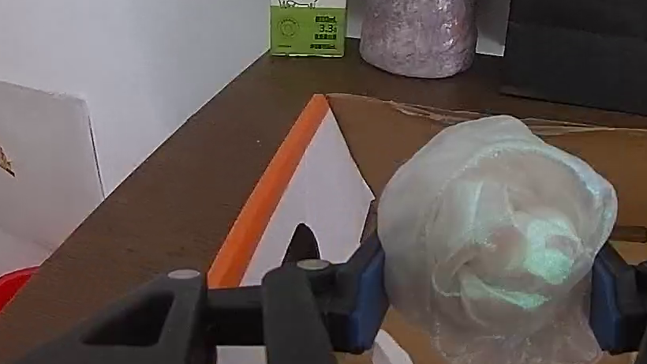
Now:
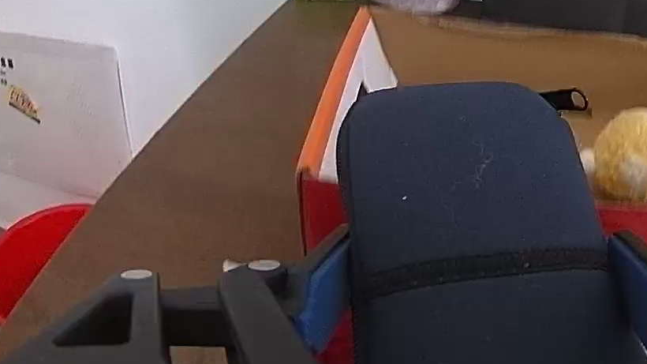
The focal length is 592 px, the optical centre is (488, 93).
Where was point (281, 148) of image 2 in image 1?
hidden
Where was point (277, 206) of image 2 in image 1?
out of view
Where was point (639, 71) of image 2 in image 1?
out of view
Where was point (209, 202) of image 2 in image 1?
out of view
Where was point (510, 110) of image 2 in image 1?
out of view
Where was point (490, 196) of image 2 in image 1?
out of view
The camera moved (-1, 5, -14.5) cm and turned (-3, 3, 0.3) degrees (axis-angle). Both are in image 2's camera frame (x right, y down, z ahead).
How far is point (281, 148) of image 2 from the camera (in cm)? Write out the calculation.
In image 1: hidden, so can't triangulate
Depth by eye: about 38.3 cm
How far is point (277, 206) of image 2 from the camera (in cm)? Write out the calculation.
In image 1: out of view, so can't triangulate
Depth by eye: about 33.0 cm
